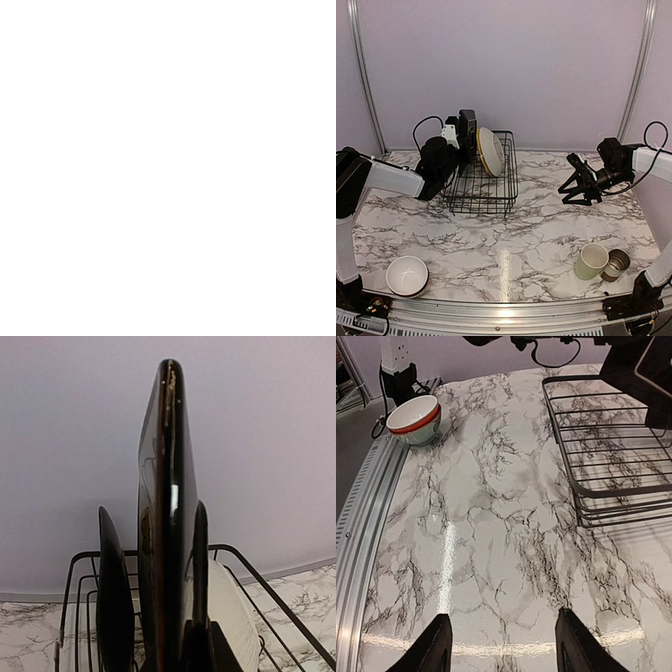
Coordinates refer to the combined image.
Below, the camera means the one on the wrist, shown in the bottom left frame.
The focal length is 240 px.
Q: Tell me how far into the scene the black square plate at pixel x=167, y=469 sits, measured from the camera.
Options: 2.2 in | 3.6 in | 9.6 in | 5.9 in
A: 2.2 in
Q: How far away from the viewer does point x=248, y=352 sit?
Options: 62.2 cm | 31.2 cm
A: 31.2 cm
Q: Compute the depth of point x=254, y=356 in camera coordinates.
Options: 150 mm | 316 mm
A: 316 mm
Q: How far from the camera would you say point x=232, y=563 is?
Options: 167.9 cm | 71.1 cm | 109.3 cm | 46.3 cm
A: 46.3 cm
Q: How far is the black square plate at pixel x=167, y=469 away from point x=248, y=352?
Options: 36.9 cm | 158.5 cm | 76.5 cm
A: 36.9 cm
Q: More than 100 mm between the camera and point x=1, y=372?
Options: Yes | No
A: Yes
